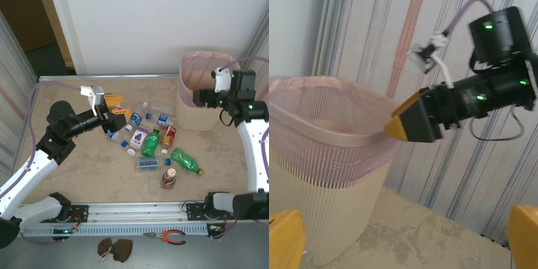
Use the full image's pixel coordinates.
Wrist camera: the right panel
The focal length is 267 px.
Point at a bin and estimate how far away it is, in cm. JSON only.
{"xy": [309, 206], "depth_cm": 43.6}
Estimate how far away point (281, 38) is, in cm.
75.9
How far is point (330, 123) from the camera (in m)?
0.65
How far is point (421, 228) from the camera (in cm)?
67.9
